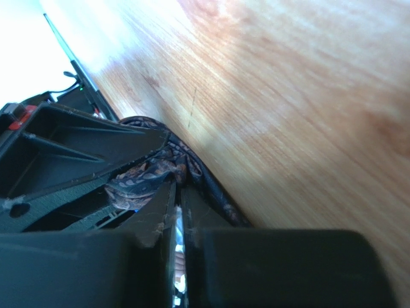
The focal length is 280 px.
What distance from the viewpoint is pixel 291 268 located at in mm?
32

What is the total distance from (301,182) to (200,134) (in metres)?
0.054

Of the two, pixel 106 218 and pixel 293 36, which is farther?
pixel 106 218

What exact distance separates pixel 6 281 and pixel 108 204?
128mm

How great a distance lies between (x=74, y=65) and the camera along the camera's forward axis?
1.798ft

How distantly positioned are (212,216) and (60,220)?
0.335 feet

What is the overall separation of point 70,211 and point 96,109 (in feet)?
1.322

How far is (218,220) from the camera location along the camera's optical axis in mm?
89

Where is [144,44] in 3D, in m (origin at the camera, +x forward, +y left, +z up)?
(0.114, 0.026, 0.046)

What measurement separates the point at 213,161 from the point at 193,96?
3.3 cm

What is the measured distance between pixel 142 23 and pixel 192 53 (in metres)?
0.037

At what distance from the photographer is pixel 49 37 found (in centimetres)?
72.2

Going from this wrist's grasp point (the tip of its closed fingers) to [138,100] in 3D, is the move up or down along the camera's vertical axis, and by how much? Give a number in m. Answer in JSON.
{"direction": "up", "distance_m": 0.054}

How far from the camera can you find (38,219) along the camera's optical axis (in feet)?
0.462

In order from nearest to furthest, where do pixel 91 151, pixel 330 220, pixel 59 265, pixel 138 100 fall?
pixel 59 265, pixel 330 220, pixel 91 151, pixel 138 100

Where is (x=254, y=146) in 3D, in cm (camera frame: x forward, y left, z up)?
(7.9, -1.3, 0.2)

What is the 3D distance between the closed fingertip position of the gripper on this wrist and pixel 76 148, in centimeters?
6.2

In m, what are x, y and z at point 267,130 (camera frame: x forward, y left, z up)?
(0.068, -0.015, 0.006)

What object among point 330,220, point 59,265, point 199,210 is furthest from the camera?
point 199,210

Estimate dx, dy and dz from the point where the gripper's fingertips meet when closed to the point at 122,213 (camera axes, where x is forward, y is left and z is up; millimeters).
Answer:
(9, 34, -18)

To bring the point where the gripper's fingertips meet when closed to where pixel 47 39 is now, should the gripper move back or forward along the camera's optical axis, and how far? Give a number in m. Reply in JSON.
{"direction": "forward", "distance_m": 0.571}

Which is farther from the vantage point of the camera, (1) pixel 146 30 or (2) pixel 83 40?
(2) pixel 83 40

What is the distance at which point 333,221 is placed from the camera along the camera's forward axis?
6.5 centimetres

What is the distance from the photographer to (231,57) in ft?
0.211

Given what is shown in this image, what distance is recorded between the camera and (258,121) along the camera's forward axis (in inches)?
2.74

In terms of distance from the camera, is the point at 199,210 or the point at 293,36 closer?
the point at 293,36

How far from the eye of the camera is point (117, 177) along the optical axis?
14.2 cm
